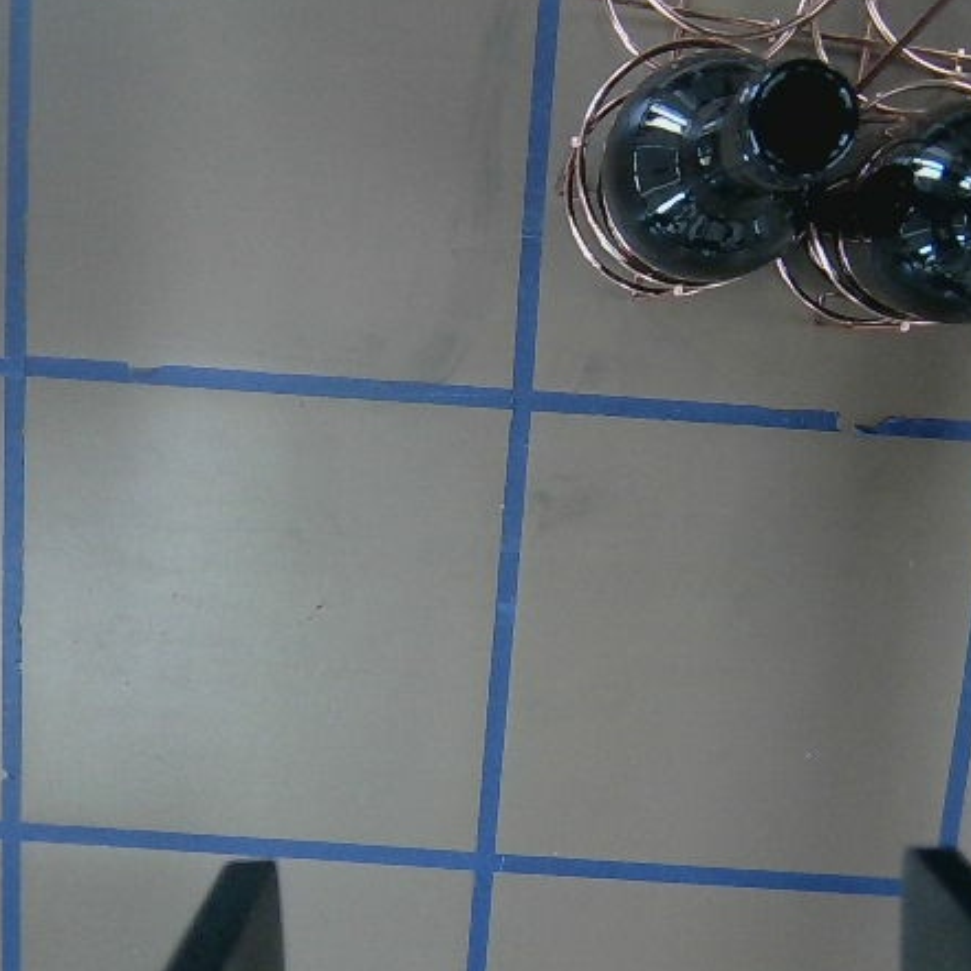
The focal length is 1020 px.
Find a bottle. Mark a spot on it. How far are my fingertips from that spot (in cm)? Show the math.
Where the fingertips would meet: pixel (586, 876), depth ≈ 16.0 cm
Bottle: pixel (721, 142), depth ≈ 29.1 cm
Ahead = object depth - fingertip depth = 29.1 - 16.0 = 13.1 cm
Right of the fingertips ≈ 4.7 cm
Down from the fingertips ≈ -16.1 cm
Straight-line distance = sqrt(ahead^2 + right^2 + down^2) = sqrt(13.1^2 + 4.7^2 + (-16.1)^2) = 21.3 cm
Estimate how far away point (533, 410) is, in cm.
49.2
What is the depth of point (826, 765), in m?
0.518
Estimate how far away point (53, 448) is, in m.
0.494
